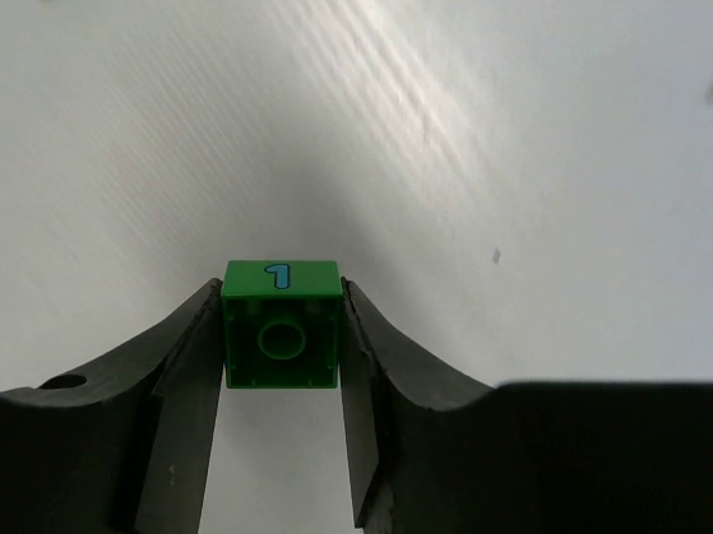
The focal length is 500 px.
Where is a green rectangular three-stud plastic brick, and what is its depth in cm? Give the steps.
Position in the image: (281, 303)
Opposite edges: (281, 261), (281, 386)
Apparent span = 386 - 261 = 125 px
Actual span ≈ 3.6 cm
Distance from the camera = focal length · actual span / apparent span = 500 · 3.6 / 125 = 14.4 cm
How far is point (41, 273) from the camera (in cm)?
23.1
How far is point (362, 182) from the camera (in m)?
0.211
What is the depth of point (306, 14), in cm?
19.8
